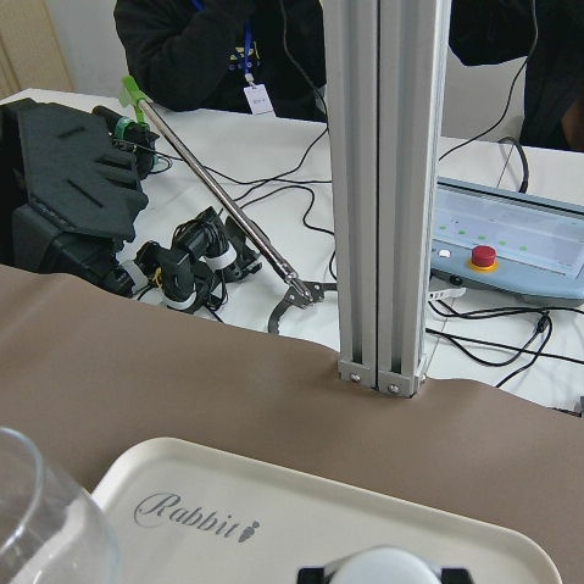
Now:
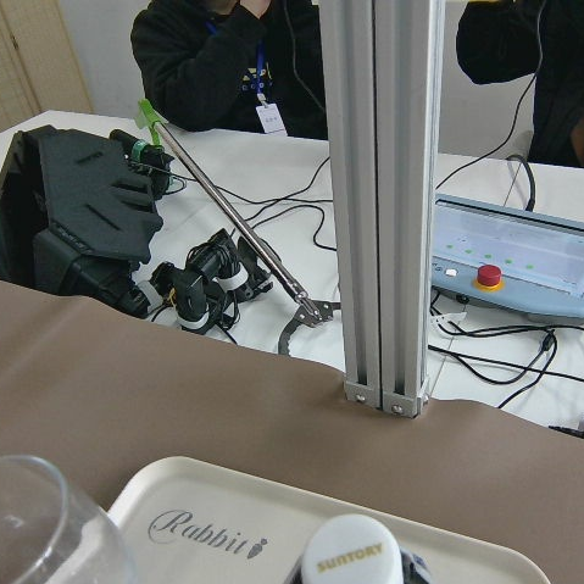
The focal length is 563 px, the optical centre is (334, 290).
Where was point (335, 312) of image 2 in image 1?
[327, 293]
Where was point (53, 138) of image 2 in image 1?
[32, 111]
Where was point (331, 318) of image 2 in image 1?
[321, 299]
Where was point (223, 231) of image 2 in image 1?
[211, 209]
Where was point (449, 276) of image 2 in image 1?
[442, 257]
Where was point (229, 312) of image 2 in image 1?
[217, 293]
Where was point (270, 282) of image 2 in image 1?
[258, 262]
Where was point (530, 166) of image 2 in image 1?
[523, 149]
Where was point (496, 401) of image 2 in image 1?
[493, 382]
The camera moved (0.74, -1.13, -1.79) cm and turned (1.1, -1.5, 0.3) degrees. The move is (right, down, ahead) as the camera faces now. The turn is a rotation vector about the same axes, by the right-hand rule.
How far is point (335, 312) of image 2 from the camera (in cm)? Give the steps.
Same point in image 1: (327, 293)
Lens distortion: small
Without the rotation = (327, 293) rotated by (-1.1, 1.5, -0.3) degrees = (342, 304)
Parallax in y = 304 − 312 = -8 px, too small to triangulate
Estimated depth ≈ 73.2 cm
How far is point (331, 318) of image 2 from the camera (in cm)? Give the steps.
Same point in image 1: (321, 299)
Lens distortion: small
Without the rotation = (321, 299) rotated by (-1.1, 1.5, -0.3) degrees = (336, 310)
Parallax in y = 310 − 318 = -8 px, too small to triangulate
Estimated depth ≈ 71.4 cm
